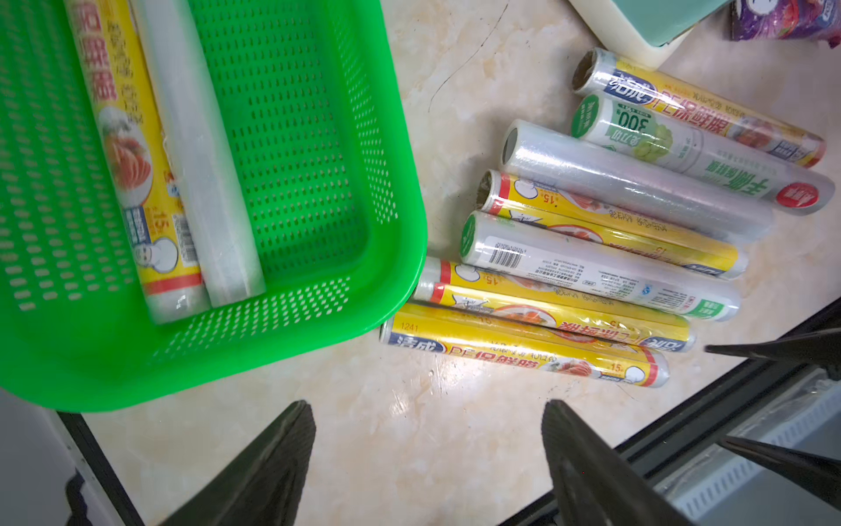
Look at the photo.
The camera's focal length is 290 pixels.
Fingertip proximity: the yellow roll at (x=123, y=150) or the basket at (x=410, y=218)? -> Pretty sure it's the basket.
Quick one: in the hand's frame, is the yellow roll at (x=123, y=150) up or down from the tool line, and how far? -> It's 5.4 cm up.
